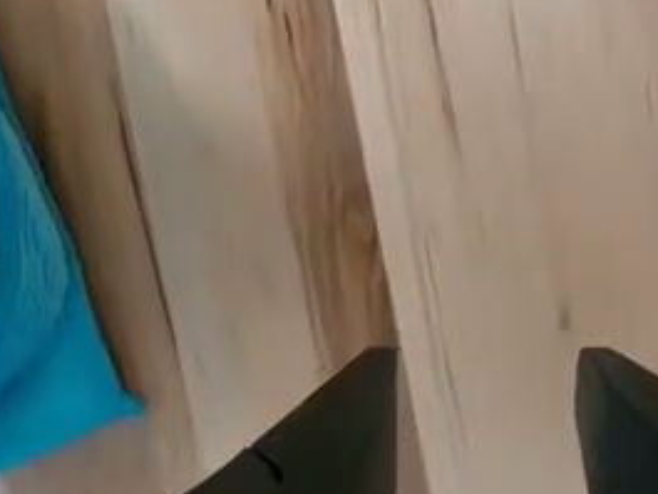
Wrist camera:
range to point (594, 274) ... 14.0 cm.
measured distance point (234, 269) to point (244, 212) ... 1.1 cm.
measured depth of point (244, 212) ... 15.7 cm.
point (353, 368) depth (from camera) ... 9.7 cm.
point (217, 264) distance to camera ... 15.9 cm.
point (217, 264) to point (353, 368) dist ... 6.7 cm.
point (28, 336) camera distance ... 15.0 cm.
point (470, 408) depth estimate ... 14.8 cm.
